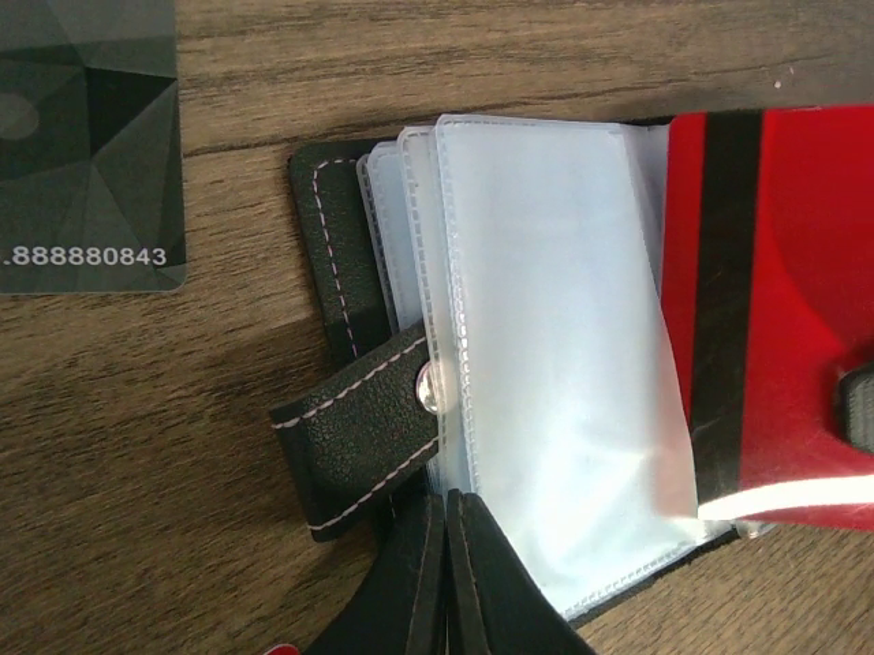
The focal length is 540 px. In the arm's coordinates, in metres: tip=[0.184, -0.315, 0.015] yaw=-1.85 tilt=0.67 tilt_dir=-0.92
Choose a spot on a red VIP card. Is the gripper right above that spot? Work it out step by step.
Red VIP card: at (769, 280)
Going straight down, the gripper lands at: (429, 517)
Gap right in the picture ≈ 0.061 m
Gap up in the picture ≈ 0.045 m
Picture right, in the arm's axes = (cos(yaw), sin(yaw)) = (cos(-1.85), sin(-1.85)) = (-0.276, -0.961)
Picture up, in the arm's axes = (-sin(yaw), cos(yaw)) = (0.961, -0.276)
Move = gap right × picture right + gap up × picture up = 0.061 × (-0.276, -0.961) + 0.045 × (0.961, -0.276) = (0.026, -0.071) m
Target = tip + move = (0.184, -0.315) + (0.026, -0.071) = (0.210, -0.386) m
Distance to move = √(0.026² + (-0.071)²) = 0.076 m
Lined up (within 0.02 m)? 0.076 ≥ 0.02, so no
